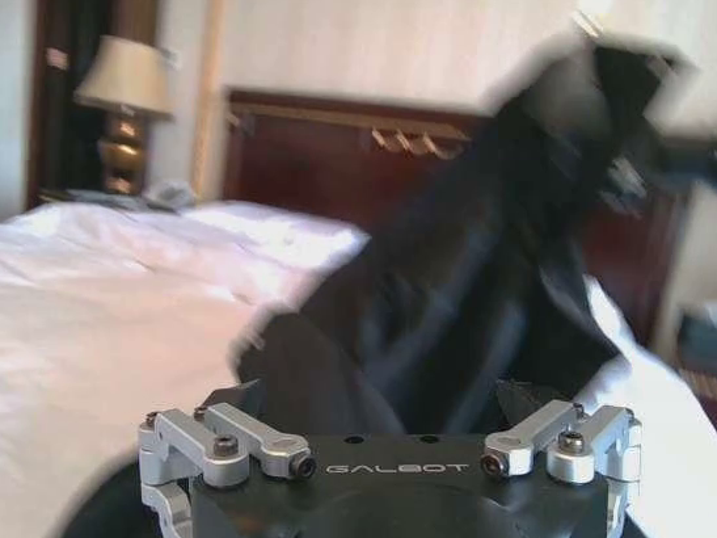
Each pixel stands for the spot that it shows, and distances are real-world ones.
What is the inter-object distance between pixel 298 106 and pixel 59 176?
216.7cm

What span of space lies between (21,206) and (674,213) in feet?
12.312

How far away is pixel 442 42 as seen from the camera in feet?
6.547

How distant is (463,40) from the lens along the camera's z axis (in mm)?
1957

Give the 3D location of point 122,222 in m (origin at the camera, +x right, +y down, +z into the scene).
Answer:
(-0.684, -0.135, 1.486)

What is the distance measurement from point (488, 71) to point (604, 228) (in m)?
0.718

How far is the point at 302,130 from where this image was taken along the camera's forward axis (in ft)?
7.447

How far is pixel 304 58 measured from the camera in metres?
2.289

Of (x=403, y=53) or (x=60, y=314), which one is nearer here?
(x=60, y=314)

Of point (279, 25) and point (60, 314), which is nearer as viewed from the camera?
point (60, 314)

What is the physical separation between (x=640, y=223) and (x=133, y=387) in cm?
160.9

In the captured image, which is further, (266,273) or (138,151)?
(138,151)

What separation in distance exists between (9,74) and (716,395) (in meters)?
3.930

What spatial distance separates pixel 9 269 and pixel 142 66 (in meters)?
1.675

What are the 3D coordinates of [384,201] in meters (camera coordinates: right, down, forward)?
(0.108, -0.277, 2.126)

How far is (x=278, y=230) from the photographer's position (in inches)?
76.25

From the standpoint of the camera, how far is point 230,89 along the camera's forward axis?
7.915 feet

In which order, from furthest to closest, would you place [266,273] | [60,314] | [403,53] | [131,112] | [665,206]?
[131,112] > [403,53] > [665,206] > [266,273] > [60,314]

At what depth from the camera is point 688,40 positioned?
1.627 m

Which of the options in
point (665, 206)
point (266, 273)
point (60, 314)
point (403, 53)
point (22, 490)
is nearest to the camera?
point (22, 490)

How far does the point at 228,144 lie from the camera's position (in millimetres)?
2448

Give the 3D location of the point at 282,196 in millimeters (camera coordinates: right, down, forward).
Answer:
(-347, -333, 2361)

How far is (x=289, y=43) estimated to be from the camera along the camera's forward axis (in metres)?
2.323
